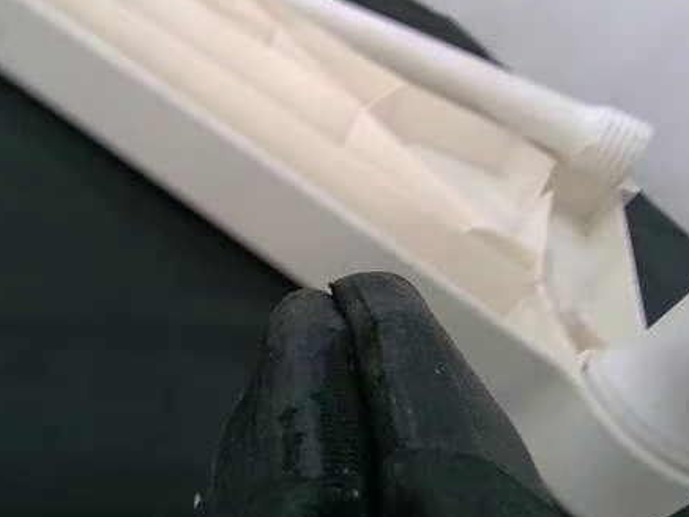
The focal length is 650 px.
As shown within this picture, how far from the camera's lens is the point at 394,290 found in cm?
8.6

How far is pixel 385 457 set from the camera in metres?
0.061

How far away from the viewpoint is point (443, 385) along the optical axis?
6.8 centimetres

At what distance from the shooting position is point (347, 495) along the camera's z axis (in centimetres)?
6.0

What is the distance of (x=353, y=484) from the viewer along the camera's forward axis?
0.060 m

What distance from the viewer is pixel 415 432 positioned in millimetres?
62

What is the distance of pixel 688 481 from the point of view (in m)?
0.183

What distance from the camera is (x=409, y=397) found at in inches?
2.57

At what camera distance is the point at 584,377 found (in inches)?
7.36
